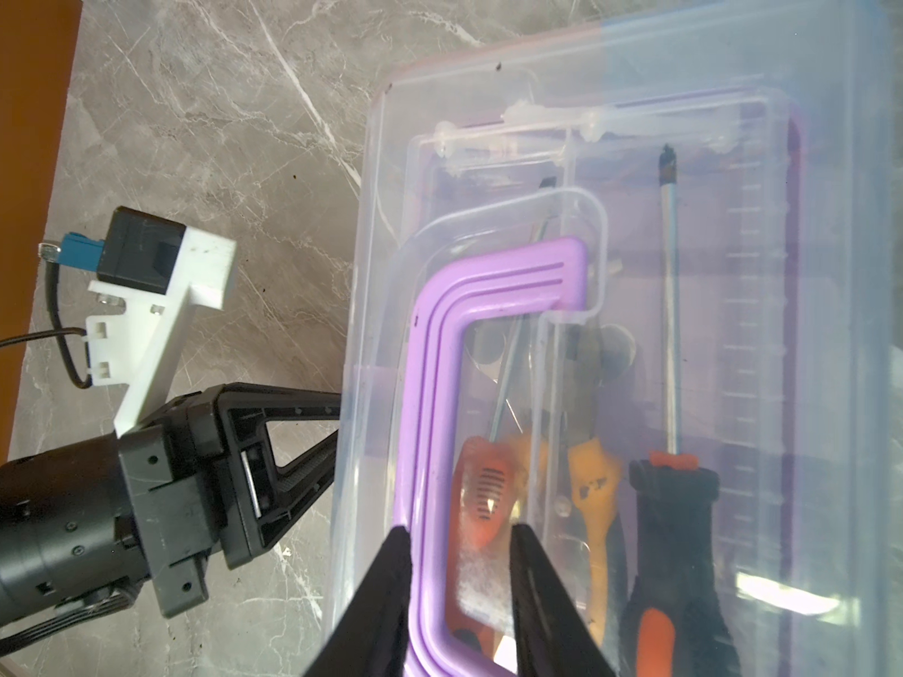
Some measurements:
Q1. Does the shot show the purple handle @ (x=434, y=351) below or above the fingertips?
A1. above

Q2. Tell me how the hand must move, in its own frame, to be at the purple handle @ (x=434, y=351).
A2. 0.6 centimeters left; 2.9 centimeters up; 4.0 centimeters forward

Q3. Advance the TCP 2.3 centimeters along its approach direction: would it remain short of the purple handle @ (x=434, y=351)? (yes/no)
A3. yes

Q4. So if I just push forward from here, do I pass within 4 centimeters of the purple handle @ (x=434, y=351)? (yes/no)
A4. yes

